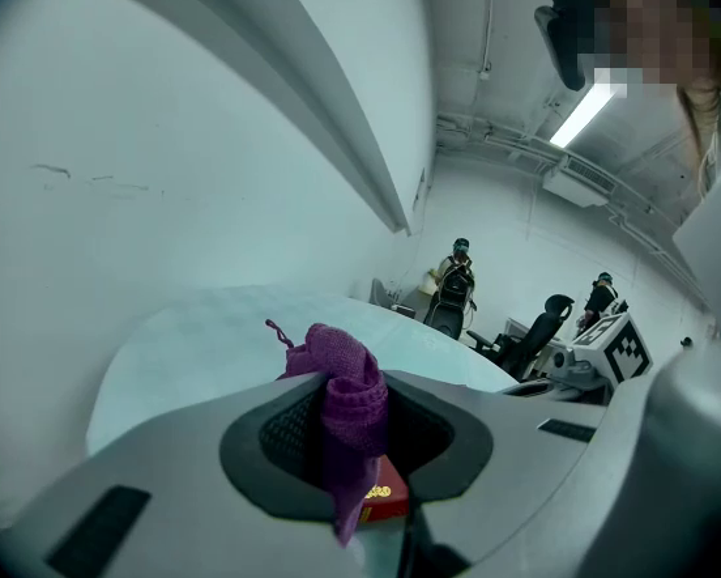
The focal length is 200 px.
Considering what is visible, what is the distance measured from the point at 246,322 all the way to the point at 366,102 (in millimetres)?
817

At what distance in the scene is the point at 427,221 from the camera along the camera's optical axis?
114.80 inches

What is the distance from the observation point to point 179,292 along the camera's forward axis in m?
0.39

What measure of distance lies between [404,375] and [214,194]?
0.56 meters

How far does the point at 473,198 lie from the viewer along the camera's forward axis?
2679 mm

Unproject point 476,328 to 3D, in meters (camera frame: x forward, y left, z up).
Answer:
(2.770, -1.750, -0.618)

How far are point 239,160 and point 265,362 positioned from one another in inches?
19.68

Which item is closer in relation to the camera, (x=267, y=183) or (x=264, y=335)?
(x=264, y=335)

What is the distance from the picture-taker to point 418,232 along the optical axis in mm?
2960

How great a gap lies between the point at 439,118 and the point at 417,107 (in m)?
1.45

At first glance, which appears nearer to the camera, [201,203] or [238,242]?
[201,203]

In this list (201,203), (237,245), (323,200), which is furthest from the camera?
(323,200)

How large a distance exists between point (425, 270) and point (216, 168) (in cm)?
292.7

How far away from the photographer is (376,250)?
1980mm

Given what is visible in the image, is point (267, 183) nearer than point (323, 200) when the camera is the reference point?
Yes

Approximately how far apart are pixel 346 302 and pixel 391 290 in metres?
2.28

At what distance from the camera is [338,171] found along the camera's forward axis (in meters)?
0.85

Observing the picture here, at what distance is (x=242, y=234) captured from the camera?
0.52 metres

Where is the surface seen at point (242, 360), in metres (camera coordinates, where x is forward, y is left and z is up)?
(0.293, 0.197, -0.123)

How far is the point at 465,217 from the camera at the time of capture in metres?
2.74

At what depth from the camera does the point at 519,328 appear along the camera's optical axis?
7.802 feet

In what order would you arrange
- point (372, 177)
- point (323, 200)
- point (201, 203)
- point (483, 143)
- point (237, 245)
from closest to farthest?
point (201, 203)
point (237, 245)
point (323, 200)
point (372, 177)
point (483, 143)

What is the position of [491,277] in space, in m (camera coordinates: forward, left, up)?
(2.677, -1.966, 0.143)
